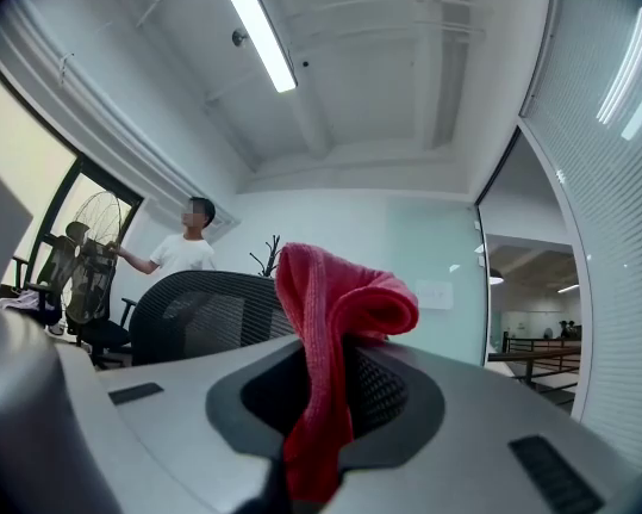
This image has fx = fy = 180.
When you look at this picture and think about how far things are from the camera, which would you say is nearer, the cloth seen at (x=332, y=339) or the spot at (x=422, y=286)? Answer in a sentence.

Weighing the cloth seen at (x=332, y=339) against the spot at (x=422, y=286) for camera distance, the nearer is the cloth seen at (x=332, y=339).

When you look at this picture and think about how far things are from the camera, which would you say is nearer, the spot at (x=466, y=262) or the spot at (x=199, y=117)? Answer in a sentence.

Weighing the spot at (x=466, y=262) against the spot at (x=199, y=117) for camera distance, the nearer is the spot at (x=466, y=262).

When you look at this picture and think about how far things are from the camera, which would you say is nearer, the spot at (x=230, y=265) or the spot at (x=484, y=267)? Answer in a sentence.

Weighing the spot at (x=230, y=265) against the spot at (x=484, y=267) for camera distance, the nearer is the spot at (x=484, y=267).

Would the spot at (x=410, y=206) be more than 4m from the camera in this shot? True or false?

False.

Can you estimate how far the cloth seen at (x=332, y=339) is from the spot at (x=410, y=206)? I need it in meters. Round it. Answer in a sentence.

A string stretched from the spot at (x=410, y=206) to the cloth seen at (x=332, y=339) would measure 1.8m.

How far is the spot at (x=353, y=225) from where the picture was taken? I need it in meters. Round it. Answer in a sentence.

In camera coordinates, the spot at (x=353, y=225) has a depth of 1.7m.

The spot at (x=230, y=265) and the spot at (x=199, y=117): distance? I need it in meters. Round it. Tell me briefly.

The spot at (x=230, y=265) and the spot at (x=199, y=117) are 2.0m apart.

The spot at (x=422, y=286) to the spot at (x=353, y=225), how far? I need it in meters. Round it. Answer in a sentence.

The direct distance between the spot at (x=422, y=286) and the spot at (x=353, y=225) works out to 0.8m.

